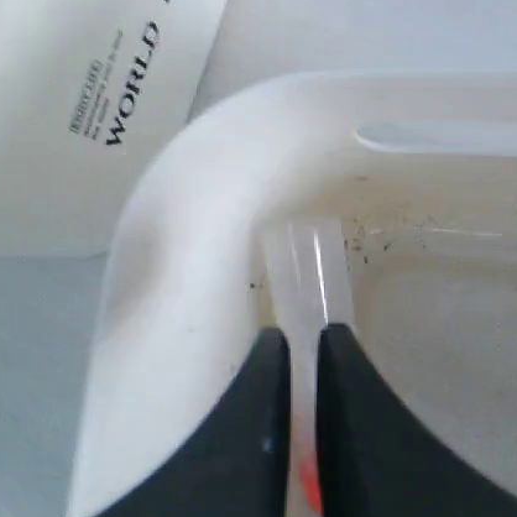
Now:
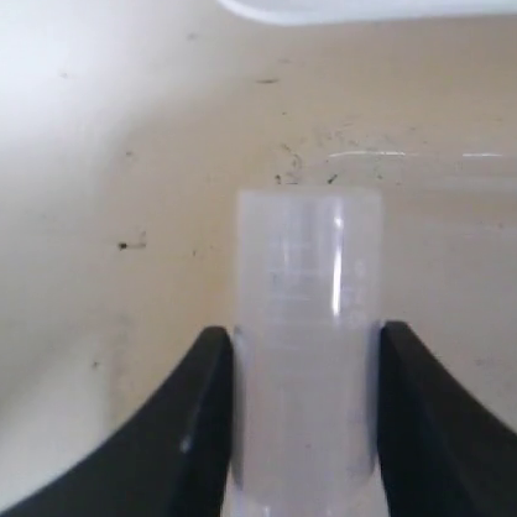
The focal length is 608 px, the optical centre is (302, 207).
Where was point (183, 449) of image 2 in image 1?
on the gripper
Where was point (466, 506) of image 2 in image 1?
on the gripper
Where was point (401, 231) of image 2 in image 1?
[438, 288]
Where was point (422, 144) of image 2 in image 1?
[458, 223]
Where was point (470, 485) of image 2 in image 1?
on the gripper
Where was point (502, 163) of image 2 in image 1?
out of view
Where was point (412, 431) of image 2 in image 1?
on the gripper
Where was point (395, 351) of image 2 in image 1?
on the gripper
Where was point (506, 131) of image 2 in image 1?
out of view
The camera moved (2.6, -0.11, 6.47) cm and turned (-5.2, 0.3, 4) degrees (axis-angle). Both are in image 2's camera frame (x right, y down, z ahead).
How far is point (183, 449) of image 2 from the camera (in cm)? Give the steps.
Match in image 1: it moves with the camera, so can't triangulate
Depth ≈ 7.5 cm
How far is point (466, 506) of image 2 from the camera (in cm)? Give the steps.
Match in image 1: it moves with the camera, so can't triangulate
Depth ≈ 6.5 cm
